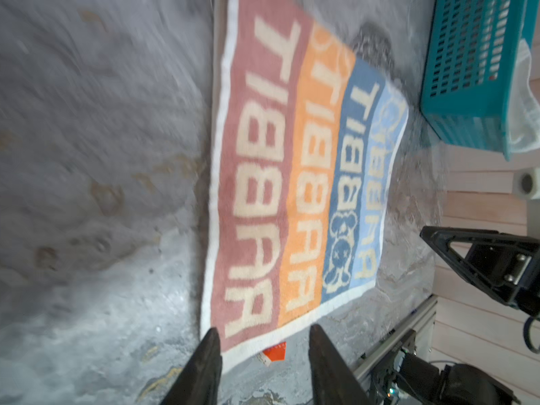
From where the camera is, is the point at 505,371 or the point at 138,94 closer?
the point at 138,94

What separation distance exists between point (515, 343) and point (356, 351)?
1.712 feet

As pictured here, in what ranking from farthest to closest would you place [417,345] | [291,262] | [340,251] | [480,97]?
[417,345]
[480,97]
[340,251]
[291,262]

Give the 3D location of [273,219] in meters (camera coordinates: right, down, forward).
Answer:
(0.002, 0.013, 0.181)

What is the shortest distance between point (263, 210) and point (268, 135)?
0.05m

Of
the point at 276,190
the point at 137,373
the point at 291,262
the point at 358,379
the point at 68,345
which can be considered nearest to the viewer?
the point at 68,345

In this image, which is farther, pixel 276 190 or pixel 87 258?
pixel 276 190

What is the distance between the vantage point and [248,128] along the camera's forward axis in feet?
0.52

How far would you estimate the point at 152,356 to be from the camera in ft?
0.43

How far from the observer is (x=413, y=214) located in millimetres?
427

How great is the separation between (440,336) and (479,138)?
0.54 m

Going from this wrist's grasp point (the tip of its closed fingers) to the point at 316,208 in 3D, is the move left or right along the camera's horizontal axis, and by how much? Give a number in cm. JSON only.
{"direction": "right", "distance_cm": 4.6}

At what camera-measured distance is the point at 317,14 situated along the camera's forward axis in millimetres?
197

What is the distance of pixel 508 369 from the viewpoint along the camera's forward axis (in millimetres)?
551

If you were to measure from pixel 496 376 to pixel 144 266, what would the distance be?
854 millimetres

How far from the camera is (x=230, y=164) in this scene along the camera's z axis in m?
0.15

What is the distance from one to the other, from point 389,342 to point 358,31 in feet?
1.49

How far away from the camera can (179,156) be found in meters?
0.13

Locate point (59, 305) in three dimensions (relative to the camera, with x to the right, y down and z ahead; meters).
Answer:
(-0.097, 0.044, 0.101)

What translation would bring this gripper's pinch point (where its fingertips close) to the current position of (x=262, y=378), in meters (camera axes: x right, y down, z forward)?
(-0.004, 0.093, 0.105)

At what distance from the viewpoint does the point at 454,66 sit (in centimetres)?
33.9

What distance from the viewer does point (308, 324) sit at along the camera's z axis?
22.9 cm

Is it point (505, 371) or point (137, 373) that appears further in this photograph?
point (505, 371)

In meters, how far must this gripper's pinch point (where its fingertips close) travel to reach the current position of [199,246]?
0.07

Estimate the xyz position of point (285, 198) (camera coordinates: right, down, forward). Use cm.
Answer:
(1.2, -0.2, 18.7)

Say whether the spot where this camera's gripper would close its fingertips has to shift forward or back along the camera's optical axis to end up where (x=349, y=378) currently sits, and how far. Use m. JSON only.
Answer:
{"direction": "back", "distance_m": 0.028}

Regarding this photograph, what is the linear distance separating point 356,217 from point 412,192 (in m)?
0.21
